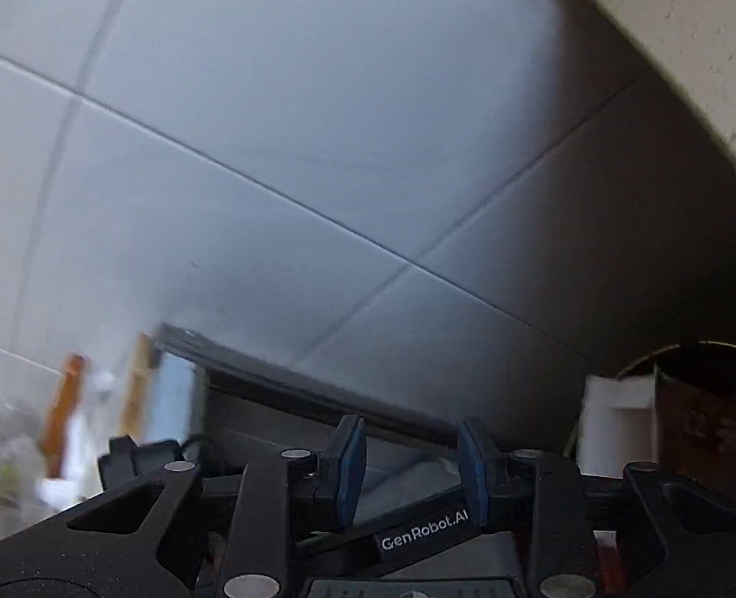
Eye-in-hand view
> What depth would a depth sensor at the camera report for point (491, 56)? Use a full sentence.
The depth of point (491, 56) is 25 centimeters.
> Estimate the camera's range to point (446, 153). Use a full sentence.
The distance between the lens and point (446, 153) is 30 centimeters.
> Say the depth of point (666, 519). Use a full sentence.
The distance between the lens and point (666, 519) is 7 centimeters.
